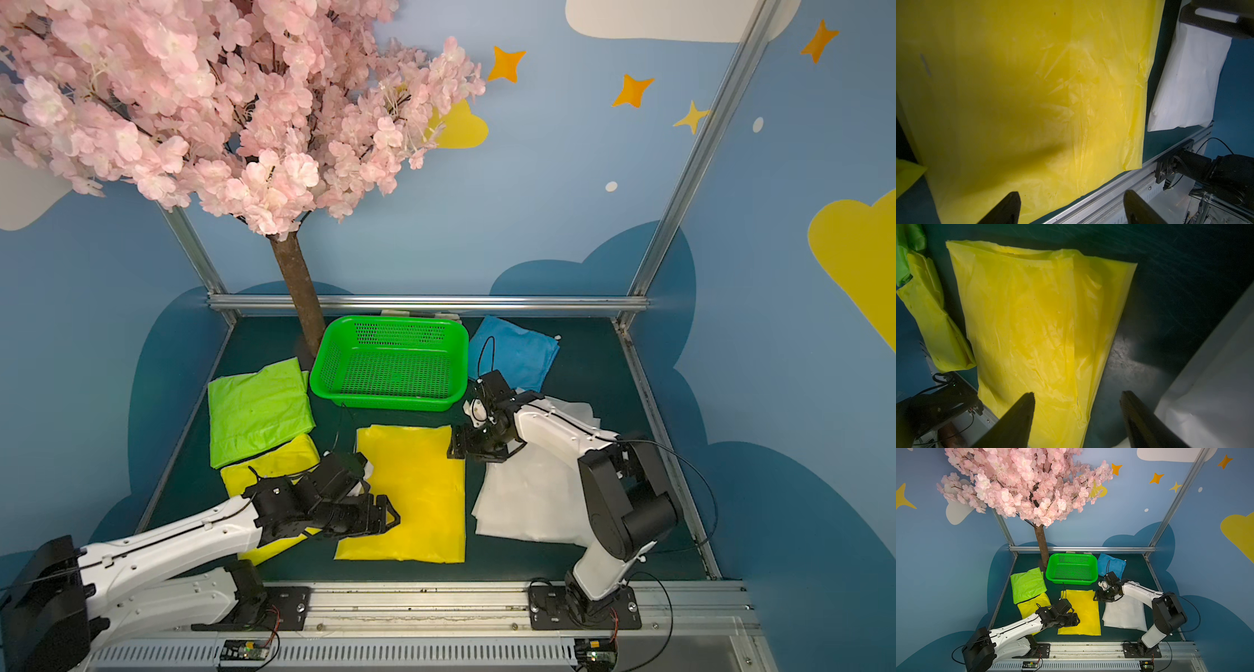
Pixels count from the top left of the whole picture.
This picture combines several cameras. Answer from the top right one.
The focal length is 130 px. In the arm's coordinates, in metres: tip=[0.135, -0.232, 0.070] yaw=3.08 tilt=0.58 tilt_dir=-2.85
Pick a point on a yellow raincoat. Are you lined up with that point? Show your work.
Yellow raincoat: pixel (1031, 87)
Where the gripper would land: (1049, 152)
Offset right in the image ≈ -0.013 m
Offset up in the image ≈ 0.065 m
Image right, in the arm's axes = (cos(yaw), sin(yaw)) = (cos(3.08), sin(3.08)) = (-0.998, 0.062)
Image up, in the arm's axes = (-sin(yaw), cos(yaw)) = (-0.062, -0.998)
Move = offset right · image right + offset up · image up = -0.013 · (-0.998, 0.062) + 0.065 · (-0.062, -0.998) = (0.009, -0.066) m
Goal = tip + move = (0.135, -0.232) + (0.009, -0.066) = (0.144, -0.298) m
Distance to move = √(0.009² + (-0.066)²) = 0.067 m
Lined up (within 0.02 m)? 0.067 ≥ 0.02, so no
